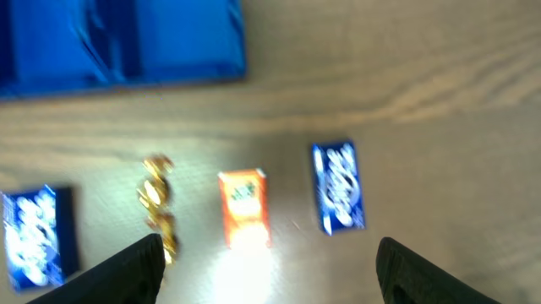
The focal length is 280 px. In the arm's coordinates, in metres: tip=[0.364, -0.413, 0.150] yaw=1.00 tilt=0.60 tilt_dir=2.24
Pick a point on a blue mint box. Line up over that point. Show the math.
Blue mint box: pixel (339, 190)
Spot straight below the gripper: (240, 209)
Gap right in the picture ≈ 0.083 m
Gap up in the picture ≈ 0.017 m
Picture right, in the arm's axes = (cos(yaw), sin(yaw)) = (cos(1.00), sin(1.00)) = (0.540, 0.841)
Picture up, in the arm's axes = (-sin(yaw), cos(yaw)) = (-0.841, 0.540)
Move = gap right · picture right + gap up · picture up = 0.083 · (0.540, 0.841) + 0.017 · (-0.841, 0.540) = (0.031, 0.079) m
Target = tip + move = (0.364, -0.413) + (0.031, 0.079) = (0.395, -0.334) m
Length of the move = √(0.031² + 0.079²) = 0.085 m
Lined up before the move (within 0.02 m)? 0.085 ≥ 0.02, so no
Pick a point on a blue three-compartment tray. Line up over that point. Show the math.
Blue three-compartment tray: pixel (141, 32)
Spot straight below the gripper: (240, 209)
Gap right in the picture ≈ -0.091 m
Gap up in the picture ≈ 0.155 m
Picture right, in the arm's axes = (cos(yaw), sin(yaw)) = (cos(1.00), sin(1.00)) = (0.540, 0.841)
Picture up, in the arm's axes = (-sin(yaw), cos(yaw)) = (-0.841, 0.540)
Move = gap right · picture right + gap up · picture up = -0.091 · (0.540, 0.841) + 0.155 · (-0.841, 0.540) = (-0.179, 0.007) m
Target = tip + move = (0.364, -0.413) + (-0.179, 0.007) = (0.185, -0.406) m
Length of the move = √((-0.179)² + 0.007²) = 0.179 m
Lined up before the move (within 0.02 m)? 0.179 ≥ 0.02, so no
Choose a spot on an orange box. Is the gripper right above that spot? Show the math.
Orange box: pixel (243, 186)
Spot straight below the gripper: (240, 209)
Gap right in the picture ≈ 0.002 m
Gap up in the picture ≈ 0.019 m
Picture right, in the arm's axes = (cos(yaw), sin(yaw)) = (cos(1.00), sin(1.00)) = (0.540, 0.841)
Picture up, in the arm's axes = (-sin(yaw), cos(yaw)) = (-0.841, 0.540)
Move = gap right · picture right + gap up · picture up = 0.002 · (0.540, 0.841) + 0.019 · (-0.841, 0.540) = (-0.015, 0.012) m
Target = tip + move = (0.364, -0.413) + (-0.015, 0.012) = (0.349, -0.401) m
Length of the move = √((-0.015)² + 0.012²) = 0.019 m
Lined up (within 0.02 m)? 0.019 < 0.02, so yes
